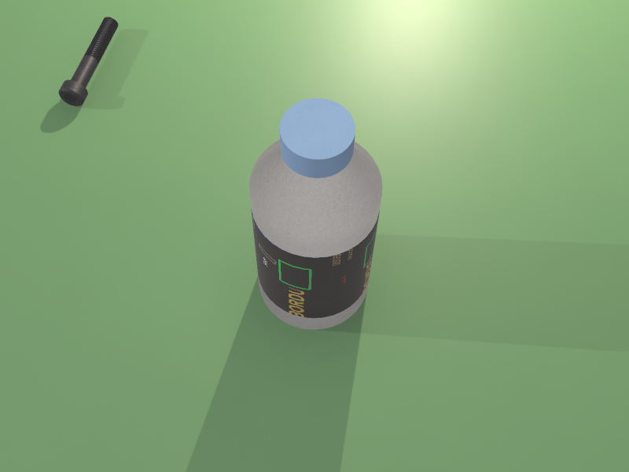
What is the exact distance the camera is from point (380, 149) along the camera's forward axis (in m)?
0.486

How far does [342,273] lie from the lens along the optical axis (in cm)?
38.0

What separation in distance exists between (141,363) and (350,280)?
11.6cm

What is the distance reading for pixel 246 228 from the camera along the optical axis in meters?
0.459

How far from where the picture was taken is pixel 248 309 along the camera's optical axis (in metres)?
0.435

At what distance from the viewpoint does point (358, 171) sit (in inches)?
13.59

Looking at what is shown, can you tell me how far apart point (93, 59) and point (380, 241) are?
20.8 cm

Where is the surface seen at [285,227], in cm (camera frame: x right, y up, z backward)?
(-1.2, 0.3, -34.8)

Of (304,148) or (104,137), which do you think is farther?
(104,137)

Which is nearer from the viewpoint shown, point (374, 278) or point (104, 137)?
point (374, 278)

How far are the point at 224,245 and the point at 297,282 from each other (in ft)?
0.270

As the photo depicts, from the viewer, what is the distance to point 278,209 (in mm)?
347

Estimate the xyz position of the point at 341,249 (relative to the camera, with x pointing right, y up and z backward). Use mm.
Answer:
(12, -6, -359)

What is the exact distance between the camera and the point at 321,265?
0.367m

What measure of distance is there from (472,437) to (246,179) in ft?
0.618

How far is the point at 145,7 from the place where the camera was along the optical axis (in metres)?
0.539

